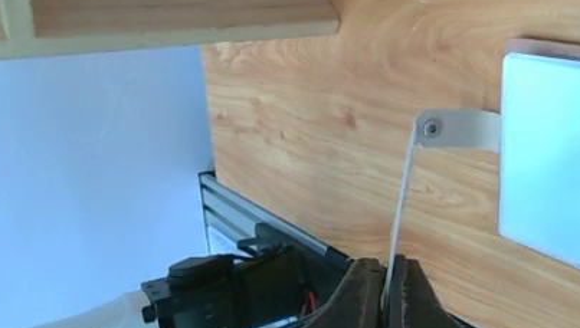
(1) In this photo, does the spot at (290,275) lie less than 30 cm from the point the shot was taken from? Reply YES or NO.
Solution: NO
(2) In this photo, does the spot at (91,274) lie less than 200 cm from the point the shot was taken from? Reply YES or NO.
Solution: YES
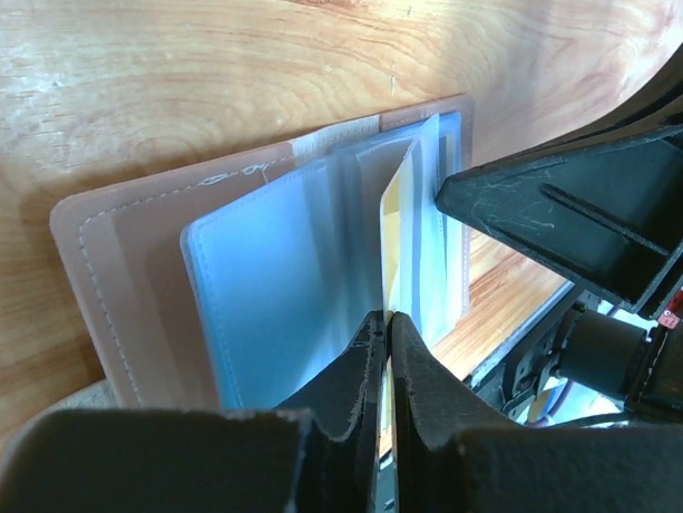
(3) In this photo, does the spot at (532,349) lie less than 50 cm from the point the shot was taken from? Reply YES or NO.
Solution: YES
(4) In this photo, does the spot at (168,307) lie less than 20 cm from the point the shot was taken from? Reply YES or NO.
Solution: YES
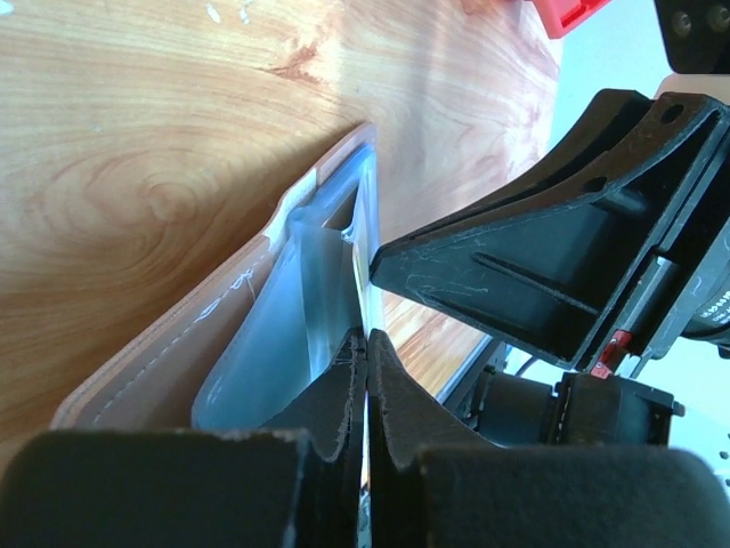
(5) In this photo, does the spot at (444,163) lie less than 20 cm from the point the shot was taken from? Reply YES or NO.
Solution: NO
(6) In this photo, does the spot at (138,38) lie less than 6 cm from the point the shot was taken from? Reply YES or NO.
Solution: NO
